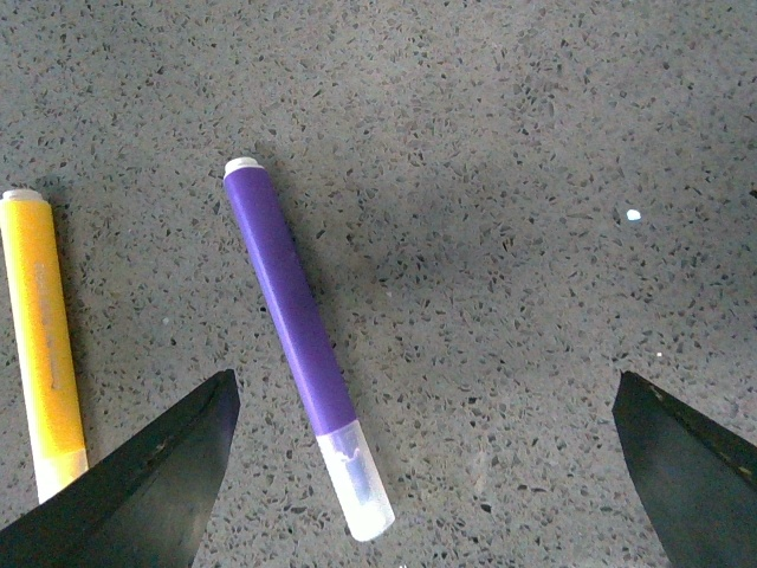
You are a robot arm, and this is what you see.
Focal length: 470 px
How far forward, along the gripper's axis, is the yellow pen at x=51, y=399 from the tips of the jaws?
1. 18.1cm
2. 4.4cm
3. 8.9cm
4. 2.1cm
2
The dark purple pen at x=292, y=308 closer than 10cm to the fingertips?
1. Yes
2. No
1
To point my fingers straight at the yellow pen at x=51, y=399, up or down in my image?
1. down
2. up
1
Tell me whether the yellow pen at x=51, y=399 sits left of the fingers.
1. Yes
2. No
1
